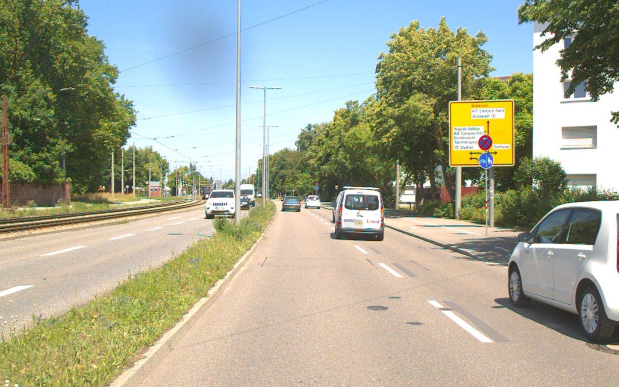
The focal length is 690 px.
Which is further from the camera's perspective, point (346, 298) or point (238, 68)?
point (238, 68)

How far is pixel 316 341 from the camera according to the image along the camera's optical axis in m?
7.16

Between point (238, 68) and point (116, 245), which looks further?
point (238, 68)

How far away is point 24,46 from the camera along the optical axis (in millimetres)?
64404

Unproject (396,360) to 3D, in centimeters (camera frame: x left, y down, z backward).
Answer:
(-81, 147, -636)

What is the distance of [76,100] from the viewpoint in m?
72.3

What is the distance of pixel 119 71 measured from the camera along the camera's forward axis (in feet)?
251

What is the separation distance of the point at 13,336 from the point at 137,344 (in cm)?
109

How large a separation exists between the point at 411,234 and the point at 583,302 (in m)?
20.7

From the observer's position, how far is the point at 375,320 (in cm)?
826

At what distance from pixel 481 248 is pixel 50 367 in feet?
54.0

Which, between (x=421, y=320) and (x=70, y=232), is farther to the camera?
(x=70, y=232)

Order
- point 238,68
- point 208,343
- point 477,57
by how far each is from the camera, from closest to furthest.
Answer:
point 208,343, point 238,68, point 477,57

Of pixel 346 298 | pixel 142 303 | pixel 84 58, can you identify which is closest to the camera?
pixel 142 303

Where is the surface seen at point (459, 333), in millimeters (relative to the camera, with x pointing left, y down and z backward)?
(-1647, 1467, -7541)

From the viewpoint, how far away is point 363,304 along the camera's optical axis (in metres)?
9.67

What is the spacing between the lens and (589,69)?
18.5 metres

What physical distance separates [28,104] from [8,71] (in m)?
8.17

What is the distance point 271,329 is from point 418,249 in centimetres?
1344

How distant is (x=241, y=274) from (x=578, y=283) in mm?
6669

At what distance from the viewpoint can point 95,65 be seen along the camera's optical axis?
7294 cm

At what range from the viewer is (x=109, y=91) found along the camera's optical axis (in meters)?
74.5

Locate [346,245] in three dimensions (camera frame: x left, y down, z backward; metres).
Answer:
(-1.12, 1.52, -20.98)
